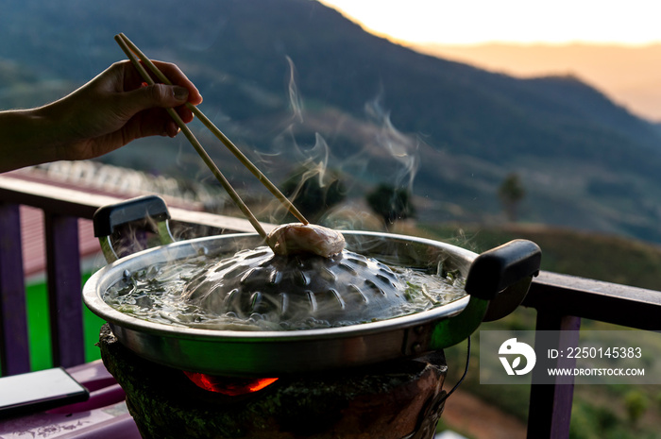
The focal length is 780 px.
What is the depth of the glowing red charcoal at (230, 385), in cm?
52.2
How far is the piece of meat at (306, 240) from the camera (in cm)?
56.9
